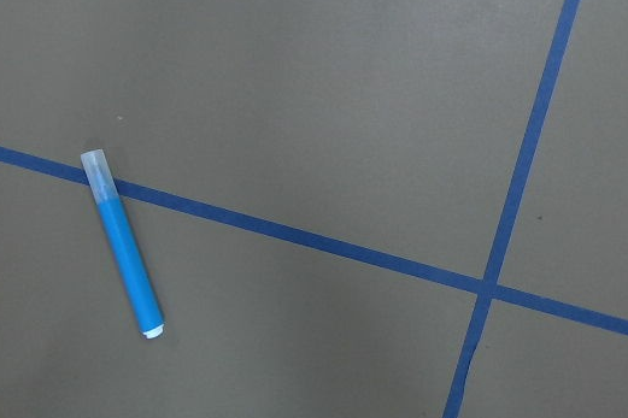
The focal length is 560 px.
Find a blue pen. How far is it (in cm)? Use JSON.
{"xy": [139, 289], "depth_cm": 37.6}
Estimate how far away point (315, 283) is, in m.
0.386
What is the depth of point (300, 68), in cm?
38.4
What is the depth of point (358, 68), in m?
0.383
